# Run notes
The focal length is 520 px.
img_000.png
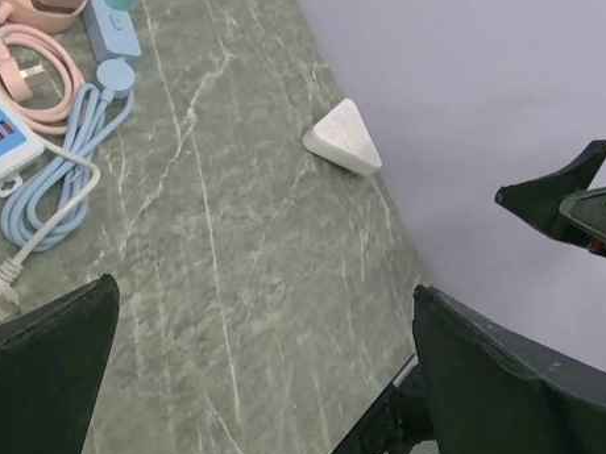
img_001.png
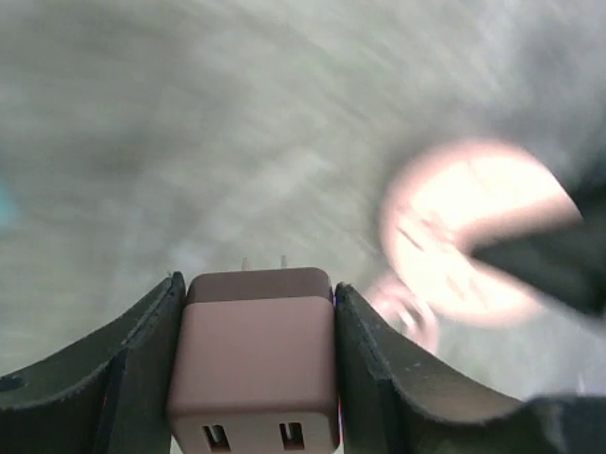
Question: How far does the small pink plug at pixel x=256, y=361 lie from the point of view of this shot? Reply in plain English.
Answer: About 11.5 cm.

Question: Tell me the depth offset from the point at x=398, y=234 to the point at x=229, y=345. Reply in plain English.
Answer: -17.9 cm.

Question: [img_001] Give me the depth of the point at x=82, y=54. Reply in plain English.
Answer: Approximately 19.2 cm.

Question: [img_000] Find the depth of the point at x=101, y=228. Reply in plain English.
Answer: Close to 47.5 cm.

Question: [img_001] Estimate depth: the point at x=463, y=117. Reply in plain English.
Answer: It's roughly 34.7 cm from the lens.

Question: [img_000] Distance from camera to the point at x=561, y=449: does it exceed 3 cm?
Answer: yes

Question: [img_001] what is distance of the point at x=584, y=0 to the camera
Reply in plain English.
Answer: Roughly 38.9 cm.

